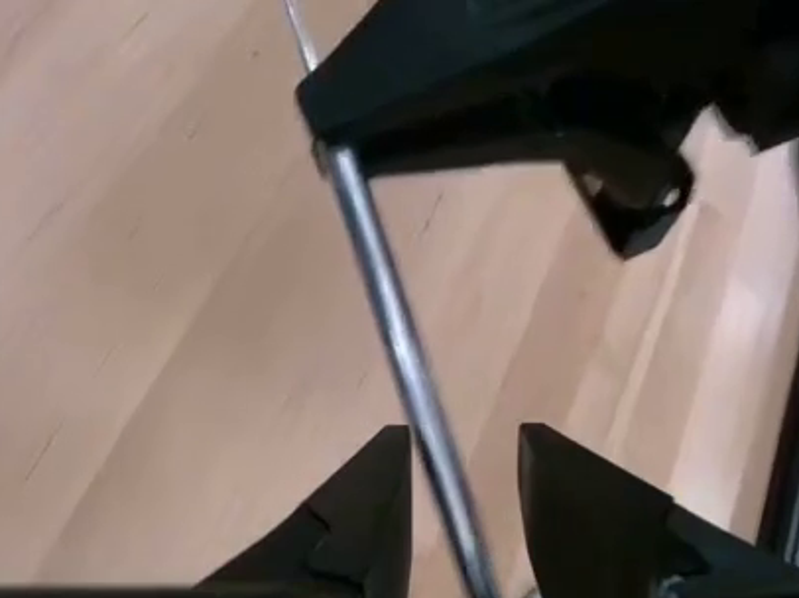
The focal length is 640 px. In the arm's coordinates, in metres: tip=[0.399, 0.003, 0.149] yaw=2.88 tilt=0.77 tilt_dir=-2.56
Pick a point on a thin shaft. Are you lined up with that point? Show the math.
Thin shaft: at (402, 364)
Going straight down, the gripper lands at: (456, 458)
Error right in the picture ≈ -0.008 m
Error up in the picture ≈ 0.015 m
Picture right, in the arm's axes = (cos(yaw), sin(yaw)) = (cos(2.88), sin(2.88)) = (-0.966, 0.259)
Picture up, in the arm's axes = (-sin(yaw), cos(yaw)) = (-0.259, -0.966)
Move = error right · picture right + error up · picture up = -0.008 · (-0.966, 0.259) + 0.015 · (-0.259, -0.966) = (0.004, -0.017) m
Goal = tip + move = (0.399, 0.003) + (0.004, -0.017) = (0.403, -0.014) m
Length of the move = √(0.004² + (-0.017)²) = 0.017 m
Lined up (within 0.02 m)? 0.017 < 0.02, so yes
